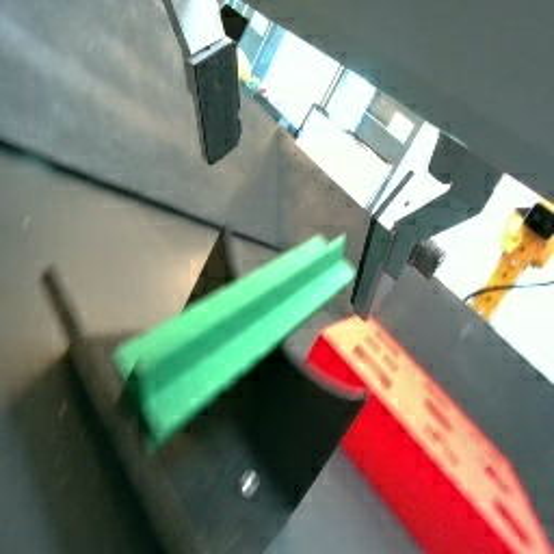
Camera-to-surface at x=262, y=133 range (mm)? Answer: approx. 645 mm
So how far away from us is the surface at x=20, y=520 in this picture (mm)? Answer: approx. 114 mm
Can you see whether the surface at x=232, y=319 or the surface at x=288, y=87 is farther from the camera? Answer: the surface at x=288, y=87
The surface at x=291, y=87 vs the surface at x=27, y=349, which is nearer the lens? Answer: the surface at x=27, y=349
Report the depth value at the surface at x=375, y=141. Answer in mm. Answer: approx. 2479 mm
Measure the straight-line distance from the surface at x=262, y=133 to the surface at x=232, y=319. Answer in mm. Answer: approx. 536 mm
